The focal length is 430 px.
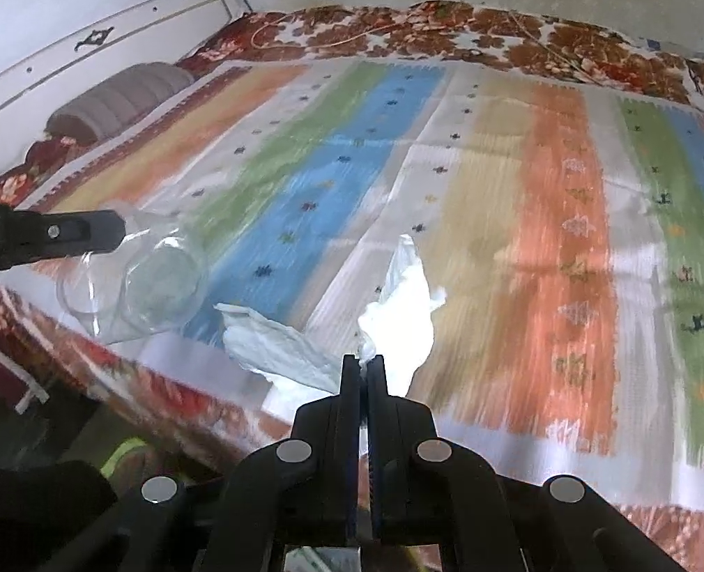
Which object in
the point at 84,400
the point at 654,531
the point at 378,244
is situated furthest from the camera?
the point at 84,400

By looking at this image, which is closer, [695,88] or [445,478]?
[445,478]

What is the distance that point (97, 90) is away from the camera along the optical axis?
906 mm

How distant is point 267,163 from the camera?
0.633m

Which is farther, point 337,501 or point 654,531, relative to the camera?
point 654,531

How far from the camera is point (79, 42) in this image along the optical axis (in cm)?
91.6

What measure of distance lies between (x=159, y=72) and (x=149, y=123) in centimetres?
25.1

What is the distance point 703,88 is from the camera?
705 mm

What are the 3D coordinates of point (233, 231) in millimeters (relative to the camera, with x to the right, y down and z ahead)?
(-149, -67, 520)

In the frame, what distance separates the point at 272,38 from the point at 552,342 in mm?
1234

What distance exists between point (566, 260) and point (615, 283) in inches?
2.44

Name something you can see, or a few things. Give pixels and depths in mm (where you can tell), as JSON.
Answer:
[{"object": "cup", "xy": [140, 283]}, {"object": "grey ribbed bolster", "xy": [119, 102], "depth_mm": 891}, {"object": "white headboard", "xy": [98, 40], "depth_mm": 964}]

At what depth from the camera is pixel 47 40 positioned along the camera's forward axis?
0.831 meters

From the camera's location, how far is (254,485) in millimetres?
71

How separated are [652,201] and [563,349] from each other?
1.040 ft

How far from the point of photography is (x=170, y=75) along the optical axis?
990 millimetres

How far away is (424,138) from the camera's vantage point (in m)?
0.633

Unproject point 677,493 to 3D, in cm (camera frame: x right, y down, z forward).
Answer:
(25.2, 16.7, 23.3)
